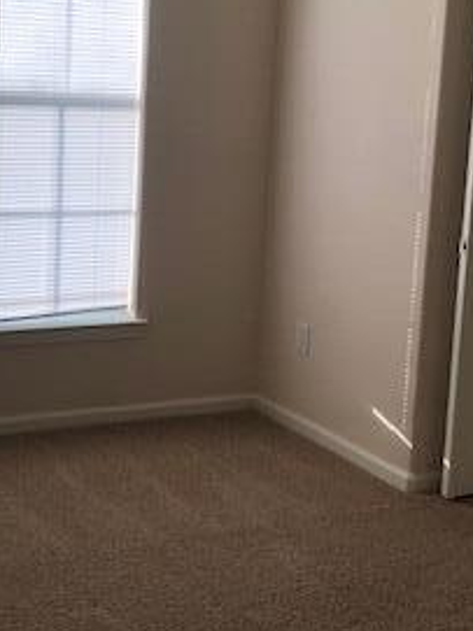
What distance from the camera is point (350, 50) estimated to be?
4.65m

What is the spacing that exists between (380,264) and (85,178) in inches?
48.9

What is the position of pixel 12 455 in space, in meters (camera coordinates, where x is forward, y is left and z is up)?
(4.58, 0.86, -0.53)

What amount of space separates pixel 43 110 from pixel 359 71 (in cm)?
125

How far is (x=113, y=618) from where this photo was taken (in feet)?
10.9

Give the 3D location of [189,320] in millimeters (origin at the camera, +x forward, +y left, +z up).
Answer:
(5142, 202, -18)

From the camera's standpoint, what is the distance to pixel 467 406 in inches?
172

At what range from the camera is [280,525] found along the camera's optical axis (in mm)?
4052

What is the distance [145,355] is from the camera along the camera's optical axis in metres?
5.06

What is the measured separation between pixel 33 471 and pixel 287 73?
6.51ft

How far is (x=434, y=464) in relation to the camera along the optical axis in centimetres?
450

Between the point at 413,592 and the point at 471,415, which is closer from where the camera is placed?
the point at 413,592

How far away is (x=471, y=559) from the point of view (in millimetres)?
3862

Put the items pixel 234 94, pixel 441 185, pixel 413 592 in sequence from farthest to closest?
pixel 234 94 > pixel 441 185 > pixel 413 592

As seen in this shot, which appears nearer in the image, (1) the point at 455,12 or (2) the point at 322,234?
(1) the point at 455,12

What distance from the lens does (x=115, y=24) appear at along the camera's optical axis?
15.5ft

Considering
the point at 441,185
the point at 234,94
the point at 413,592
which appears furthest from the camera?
the point at 234,94

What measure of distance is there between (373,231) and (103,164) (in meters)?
1.14

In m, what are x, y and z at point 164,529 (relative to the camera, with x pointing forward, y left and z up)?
(3.96, 0.24, -0.70)

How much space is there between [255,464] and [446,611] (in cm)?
130

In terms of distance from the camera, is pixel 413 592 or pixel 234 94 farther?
pixel 234 94

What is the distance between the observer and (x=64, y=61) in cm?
464

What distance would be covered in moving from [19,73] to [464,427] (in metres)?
2.15
